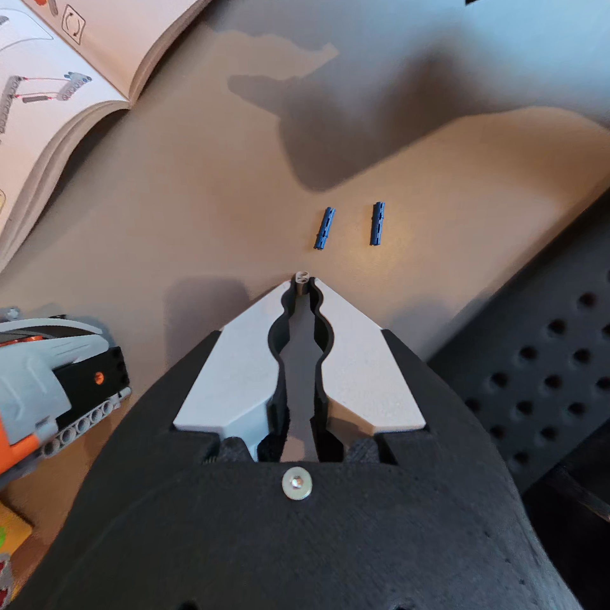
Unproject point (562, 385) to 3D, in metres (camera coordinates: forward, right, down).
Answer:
(0.147, 0.148, 0.046)

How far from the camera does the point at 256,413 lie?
68mm

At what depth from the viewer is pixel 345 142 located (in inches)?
5.78

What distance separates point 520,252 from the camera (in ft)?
0.520

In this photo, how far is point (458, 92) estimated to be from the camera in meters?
0.146

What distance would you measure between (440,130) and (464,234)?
0.201 ft

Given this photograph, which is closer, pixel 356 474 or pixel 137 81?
pixel 356 474

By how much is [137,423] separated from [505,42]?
248mm

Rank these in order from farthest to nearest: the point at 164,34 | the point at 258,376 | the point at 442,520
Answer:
the point at 164,34, the point at 258,376, the point at 442,520

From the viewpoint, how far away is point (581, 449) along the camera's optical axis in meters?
0.157

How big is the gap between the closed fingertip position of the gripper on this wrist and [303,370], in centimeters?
5.7

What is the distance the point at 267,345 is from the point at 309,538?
54mm

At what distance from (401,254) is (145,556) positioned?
15.9 cm

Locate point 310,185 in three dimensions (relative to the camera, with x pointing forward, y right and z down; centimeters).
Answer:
(14.9, 0.3, -7.0)

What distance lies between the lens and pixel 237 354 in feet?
0.280

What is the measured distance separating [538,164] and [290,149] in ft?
0.482

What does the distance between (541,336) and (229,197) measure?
194mm

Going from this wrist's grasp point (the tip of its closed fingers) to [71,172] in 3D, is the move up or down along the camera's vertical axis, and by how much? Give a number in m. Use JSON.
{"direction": "up", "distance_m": 0.060}

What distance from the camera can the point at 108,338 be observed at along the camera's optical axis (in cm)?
15.5

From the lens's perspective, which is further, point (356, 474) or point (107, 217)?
point (107, 217)

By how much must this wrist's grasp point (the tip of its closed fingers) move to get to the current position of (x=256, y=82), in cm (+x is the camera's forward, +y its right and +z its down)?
(-1.2, -2.6, -10.8)

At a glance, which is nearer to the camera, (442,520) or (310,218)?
(442,520)

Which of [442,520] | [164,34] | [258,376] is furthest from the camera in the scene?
[164,34]

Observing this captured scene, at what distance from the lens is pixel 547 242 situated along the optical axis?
15.8cm

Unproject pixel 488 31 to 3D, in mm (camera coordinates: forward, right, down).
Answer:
(142, 102, -152)

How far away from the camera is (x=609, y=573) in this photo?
0.135 meters

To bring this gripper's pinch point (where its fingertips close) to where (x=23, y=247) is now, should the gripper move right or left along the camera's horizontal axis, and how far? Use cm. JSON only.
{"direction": "left", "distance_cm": 16.1}
